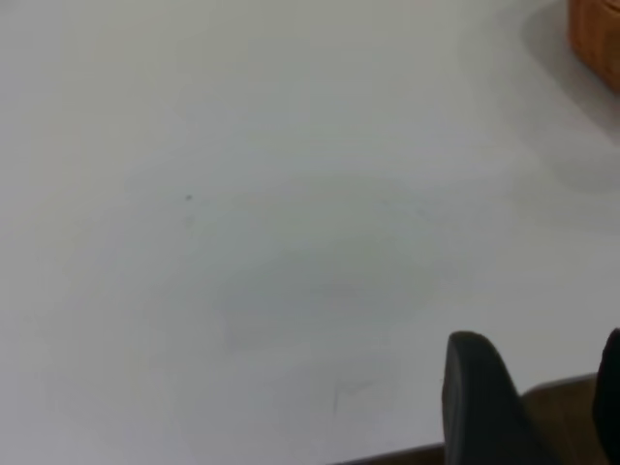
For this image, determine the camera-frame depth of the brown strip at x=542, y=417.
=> 40.8 centimetres
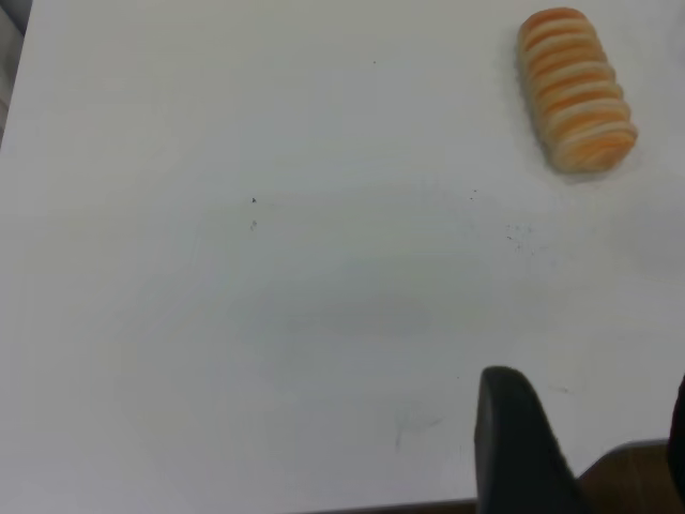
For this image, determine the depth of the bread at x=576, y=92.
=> 47.7 centimetres
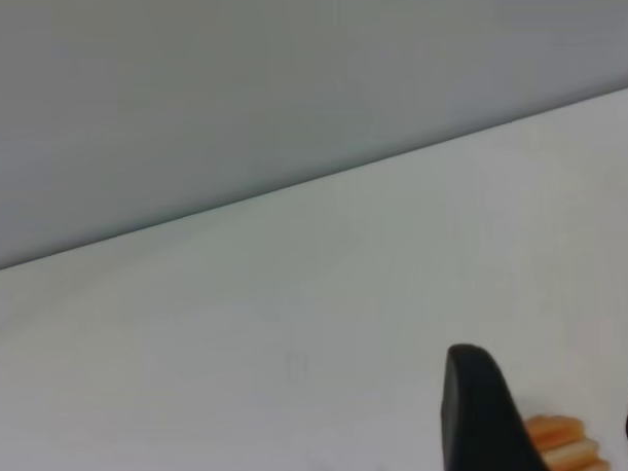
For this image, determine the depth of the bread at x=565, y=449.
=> 39.1 centimetres
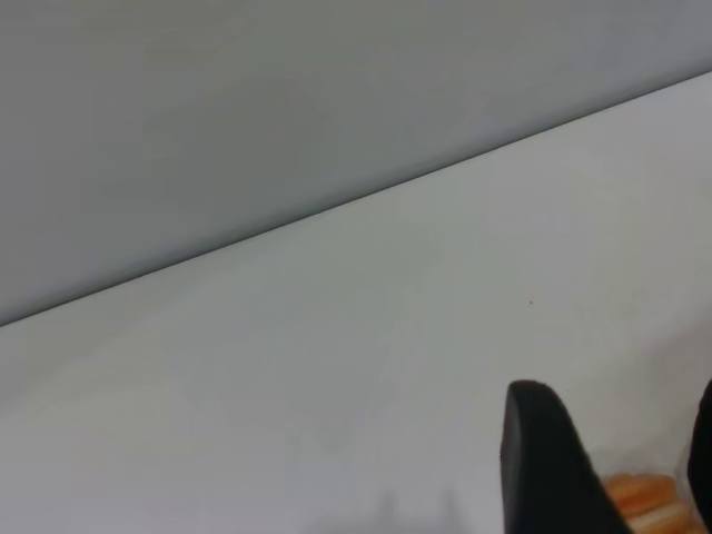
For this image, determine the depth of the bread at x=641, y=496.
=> 37.0 centimetres
